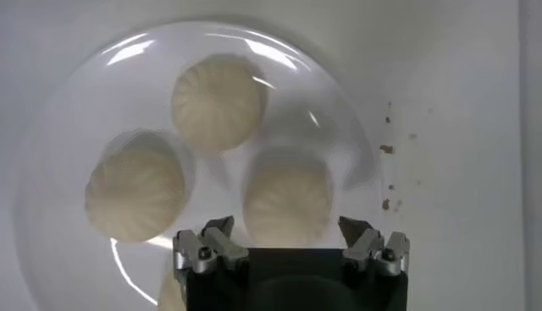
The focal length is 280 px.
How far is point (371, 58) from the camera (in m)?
0.271
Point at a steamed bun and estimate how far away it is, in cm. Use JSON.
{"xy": [215, 100], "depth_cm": 23.6}
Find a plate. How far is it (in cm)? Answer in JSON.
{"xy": [87, 272], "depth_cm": 24.1}
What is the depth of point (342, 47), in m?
0.269
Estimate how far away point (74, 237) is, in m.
0.240
